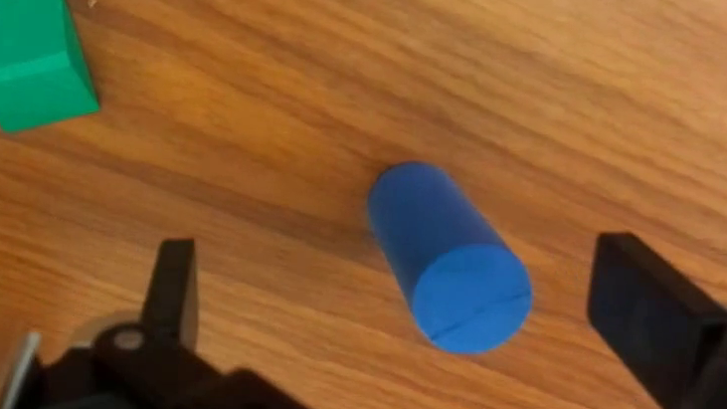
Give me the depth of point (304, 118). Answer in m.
0.231 m
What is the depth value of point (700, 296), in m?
0.139 m
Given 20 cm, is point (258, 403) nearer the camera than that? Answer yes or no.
yes
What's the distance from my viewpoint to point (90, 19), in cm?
20.9 cm
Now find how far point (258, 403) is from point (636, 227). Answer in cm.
20.1 cm
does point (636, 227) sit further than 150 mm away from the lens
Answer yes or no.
yes
